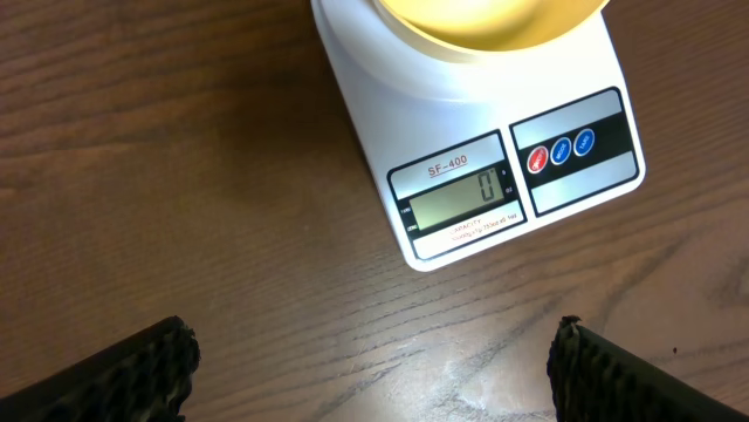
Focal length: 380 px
Question: The scale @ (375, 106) — how far ahead of the fingertips along the approach axis?
Answer: 13.7 centimeters

Question: Point the gripper at the scale: going by the camera picture, up or down?
Answer: Up

